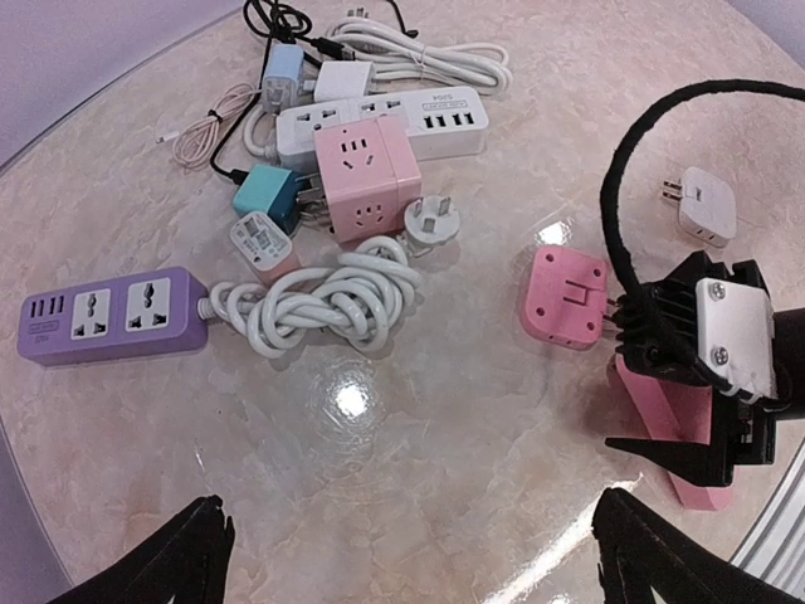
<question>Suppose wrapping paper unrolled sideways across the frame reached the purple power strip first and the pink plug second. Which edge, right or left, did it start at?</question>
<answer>left</answer>
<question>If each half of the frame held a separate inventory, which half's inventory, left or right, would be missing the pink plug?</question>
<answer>left</answer>
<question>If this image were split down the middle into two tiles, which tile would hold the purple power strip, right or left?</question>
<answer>left</answer>
